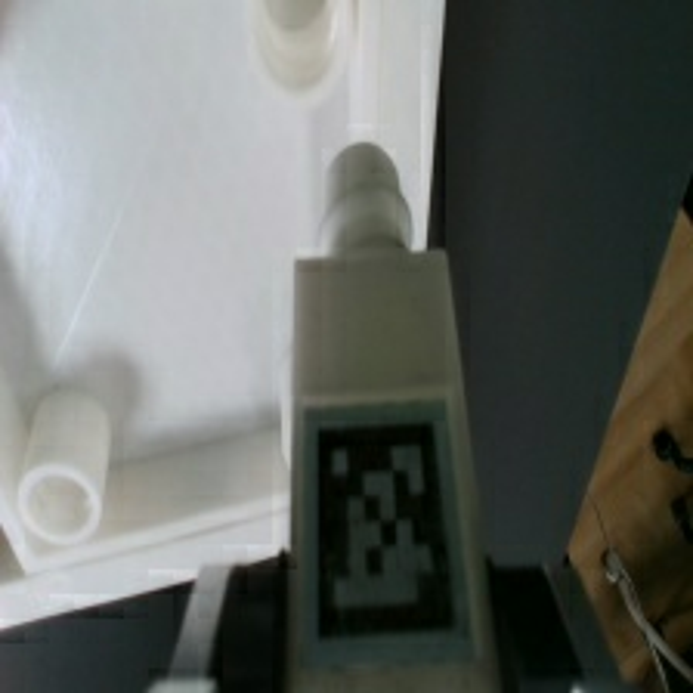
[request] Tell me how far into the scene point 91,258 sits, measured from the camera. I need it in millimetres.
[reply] 198 mm.
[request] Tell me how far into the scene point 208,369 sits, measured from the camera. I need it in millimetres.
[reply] 233 mm.
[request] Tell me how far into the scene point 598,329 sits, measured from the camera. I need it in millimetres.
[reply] 281 mm.
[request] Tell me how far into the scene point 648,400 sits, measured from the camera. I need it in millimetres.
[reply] 1489 mm.
